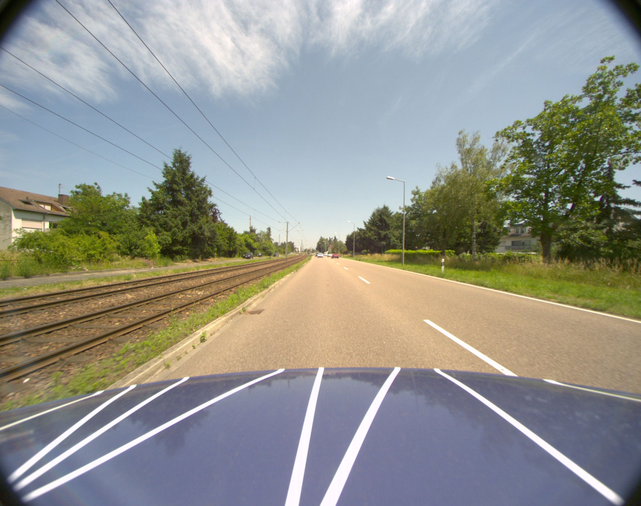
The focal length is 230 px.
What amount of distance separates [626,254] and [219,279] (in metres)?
24.6

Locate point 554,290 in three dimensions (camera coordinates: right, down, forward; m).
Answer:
(8.85, 1.32, 8.56)

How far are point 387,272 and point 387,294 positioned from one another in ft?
31.8

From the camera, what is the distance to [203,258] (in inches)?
1306

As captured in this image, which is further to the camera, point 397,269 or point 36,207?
point 36,207

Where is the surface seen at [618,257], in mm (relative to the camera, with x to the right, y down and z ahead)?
(18618, 143, 14112)

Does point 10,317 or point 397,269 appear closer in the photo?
point 10,317

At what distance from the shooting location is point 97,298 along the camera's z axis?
806cm

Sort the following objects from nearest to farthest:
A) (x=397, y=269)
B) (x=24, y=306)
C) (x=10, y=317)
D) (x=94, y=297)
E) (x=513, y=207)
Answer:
(x=10, y=317) → (x=24, y=306) → (x=94, y=297) → (x=513, y=207) → (x=397, y=269)

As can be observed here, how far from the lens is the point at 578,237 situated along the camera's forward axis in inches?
643

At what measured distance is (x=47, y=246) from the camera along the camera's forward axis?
1425 centimetres

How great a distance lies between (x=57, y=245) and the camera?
14.4 meters

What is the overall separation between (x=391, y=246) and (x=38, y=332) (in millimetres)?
66518

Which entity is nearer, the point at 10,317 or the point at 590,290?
the point at 10,317

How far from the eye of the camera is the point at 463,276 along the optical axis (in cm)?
1278

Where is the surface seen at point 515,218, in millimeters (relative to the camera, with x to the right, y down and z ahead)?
(12405, -2407, 14416)

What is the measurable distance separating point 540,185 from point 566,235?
16.0 feet

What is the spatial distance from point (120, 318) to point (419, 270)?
1643cm

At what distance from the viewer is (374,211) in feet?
233

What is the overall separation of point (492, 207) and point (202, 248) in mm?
36373

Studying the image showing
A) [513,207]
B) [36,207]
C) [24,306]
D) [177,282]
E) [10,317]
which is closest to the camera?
[10,317]

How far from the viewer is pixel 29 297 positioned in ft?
24.8

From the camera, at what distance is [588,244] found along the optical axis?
622 inches
